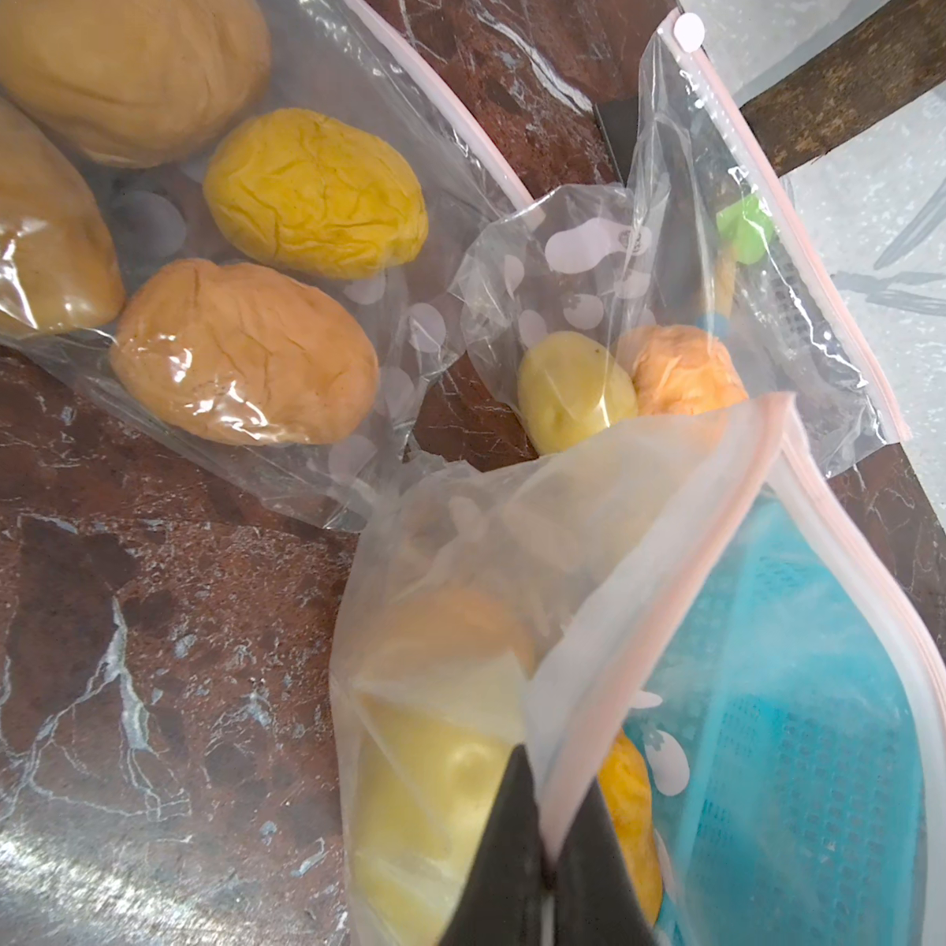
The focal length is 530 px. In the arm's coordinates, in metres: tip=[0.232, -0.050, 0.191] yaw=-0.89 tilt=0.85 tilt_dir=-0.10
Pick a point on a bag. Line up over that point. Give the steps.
Bag: pixel (24, 261)
Spot straight below the gripper: (294, 623)
Error right in the image ≈ -0.089 m
Error up in the image ≈ 0.112 m
Image right, in the arm's axes = (cos(yaw), sin(yaw)) = (cos(-0.89), sin(-0.89)) = (0.629, -0.777)
Image up, in the arm's axes = (-sin(yaw), cos(yaw)) = (0.777, 0.629)
Move = error right × image right + error up × image up = -0.089 × (0.629, -0.777) + 0.112 × (0.777, 0.629) = (0.031, 0.140) m
Target = tip + move = (0.232, -0.050) + (0.031, 0.140) = (0.263, 0.090) m
Length of the move = √(0.031² + 0.140²) = 0.143 m
Already lined up (within 0.02 m)? 0.143 ≥ 0.02, so no
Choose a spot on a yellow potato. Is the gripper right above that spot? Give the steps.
Yellow potato: pixel (576, 396)
Spot straight below the gripper: (294, 623)
Error right in the image ≈ 0.104 m
Error up in the image ≈ 0.098 m
Image right, in the arm's axes = (cos(yaw), sin(yaw)) = (cos(-0.89), sin(-0.89)) = (0.629, -0.777)
Image up, in the arm's axes = (-sin(yaw), cos(yaw)) = (0.777, 0.629)
Move = error right × image right + error up × image up = 0.104 × (0.629, -0.777) + 0.098 × (0.777, 0.629) = (0.142, -0.019) m
Target = tip + move = (0.232, -0.050) + (0.142, -0.019) = (0.374, -0.069) m
Length of the move = √(0.142² + (-0.019)²) = 0.143 m
Lined up (within 0.02 m)? 0.143 ≥ 0.02, so no
